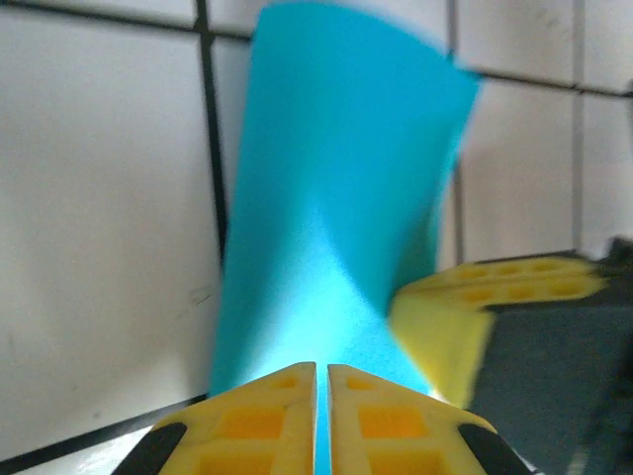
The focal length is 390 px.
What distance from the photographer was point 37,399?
0.089 metres

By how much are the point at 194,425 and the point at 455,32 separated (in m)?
0.163

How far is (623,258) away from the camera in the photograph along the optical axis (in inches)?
5.68

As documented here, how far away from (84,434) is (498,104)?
0.191m

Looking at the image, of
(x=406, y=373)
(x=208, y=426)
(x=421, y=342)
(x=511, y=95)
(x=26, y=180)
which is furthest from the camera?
(x=511, y=95)

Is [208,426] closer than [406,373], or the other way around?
[208,426]

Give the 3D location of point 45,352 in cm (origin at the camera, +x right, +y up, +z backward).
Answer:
(-6.2, -2.6, -9.0)

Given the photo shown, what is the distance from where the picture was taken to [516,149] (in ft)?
0.594

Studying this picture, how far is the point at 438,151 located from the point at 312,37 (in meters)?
0.066

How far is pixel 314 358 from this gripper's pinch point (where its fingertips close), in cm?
3.3

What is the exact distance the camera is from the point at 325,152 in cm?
12.1

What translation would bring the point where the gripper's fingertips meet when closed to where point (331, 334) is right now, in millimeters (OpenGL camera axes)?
(4, 3, -36)

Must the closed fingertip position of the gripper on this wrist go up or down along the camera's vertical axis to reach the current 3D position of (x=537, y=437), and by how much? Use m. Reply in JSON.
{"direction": "down", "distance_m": 0.022}

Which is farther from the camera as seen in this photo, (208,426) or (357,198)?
(357,198)

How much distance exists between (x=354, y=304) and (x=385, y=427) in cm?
6.2

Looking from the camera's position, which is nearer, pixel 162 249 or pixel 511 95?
pixel 162 249

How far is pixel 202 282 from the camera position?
0.108 m

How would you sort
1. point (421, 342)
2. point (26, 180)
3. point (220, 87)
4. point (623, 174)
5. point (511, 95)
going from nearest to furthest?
point (26, 180)
point (220, 87)
point (421, 342)
point (511, 95)
point (623, 174)

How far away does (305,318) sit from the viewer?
123 mm

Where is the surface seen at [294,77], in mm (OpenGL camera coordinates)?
(-6, 47, -113)

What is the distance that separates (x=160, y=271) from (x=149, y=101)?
43 mm

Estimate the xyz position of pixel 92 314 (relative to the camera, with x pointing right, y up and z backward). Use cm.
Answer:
(-5.4, -1.8, -9.4)

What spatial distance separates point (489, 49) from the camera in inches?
6.53

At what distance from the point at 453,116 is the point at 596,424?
11.1 centimetres

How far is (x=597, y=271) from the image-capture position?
4.78 inches

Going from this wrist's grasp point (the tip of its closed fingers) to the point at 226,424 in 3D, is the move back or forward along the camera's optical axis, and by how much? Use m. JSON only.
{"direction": "back", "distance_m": 0.028}

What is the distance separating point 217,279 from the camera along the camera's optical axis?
0.360 ft
